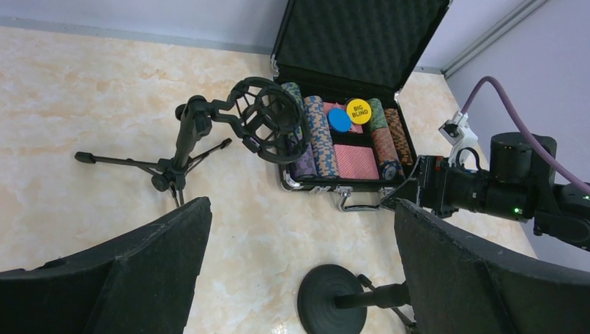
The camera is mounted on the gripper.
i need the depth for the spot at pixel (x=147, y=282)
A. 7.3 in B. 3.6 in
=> B.
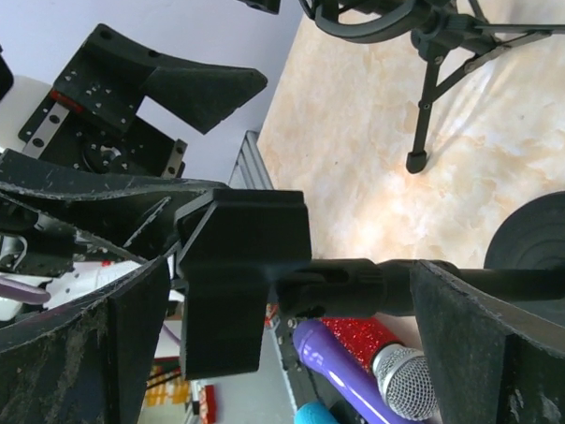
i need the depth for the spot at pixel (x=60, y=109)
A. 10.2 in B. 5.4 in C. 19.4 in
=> A.
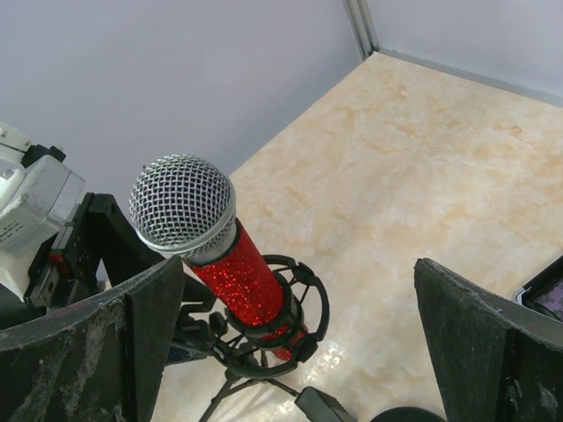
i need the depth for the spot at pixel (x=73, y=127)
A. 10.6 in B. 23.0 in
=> B.
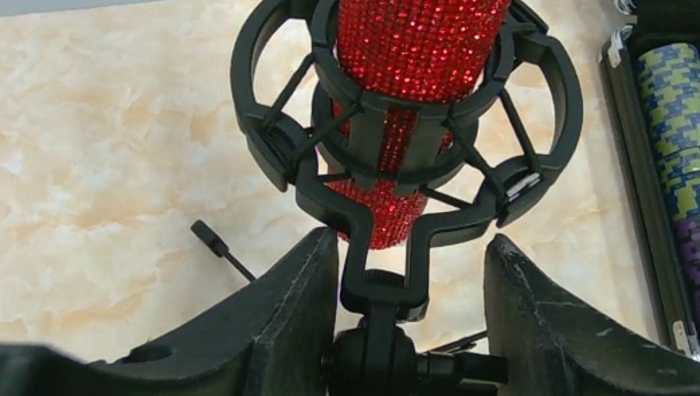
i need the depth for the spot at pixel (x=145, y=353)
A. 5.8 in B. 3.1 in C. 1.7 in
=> B.
